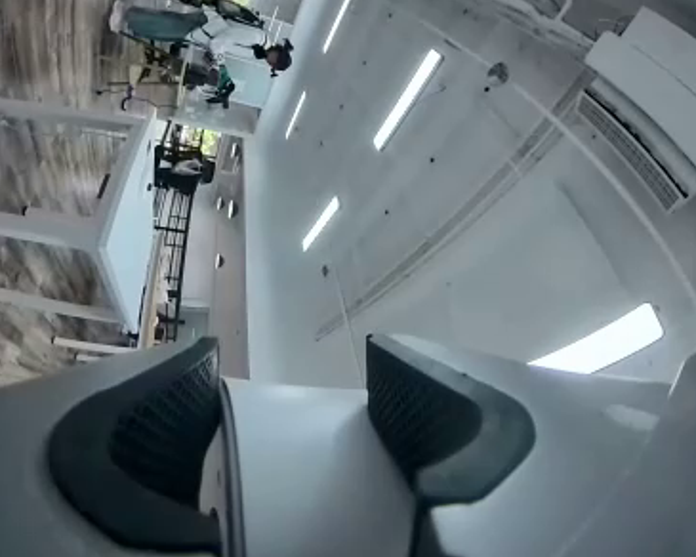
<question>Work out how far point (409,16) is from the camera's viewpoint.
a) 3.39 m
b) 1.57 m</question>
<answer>a</answer>
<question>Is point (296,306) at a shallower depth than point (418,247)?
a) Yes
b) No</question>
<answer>b</answer>
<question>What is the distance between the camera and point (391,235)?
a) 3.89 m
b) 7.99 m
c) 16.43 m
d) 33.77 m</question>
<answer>a</answer>
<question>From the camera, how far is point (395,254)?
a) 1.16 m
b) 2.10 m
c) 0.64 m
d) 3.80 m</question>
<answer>d</answer>
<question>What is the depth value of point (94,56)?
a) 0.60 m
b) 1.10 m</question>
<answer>b</answer>
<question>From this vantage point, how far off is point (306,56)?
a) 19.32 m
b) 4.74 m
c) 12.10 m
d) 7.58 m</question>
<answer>b</answer>
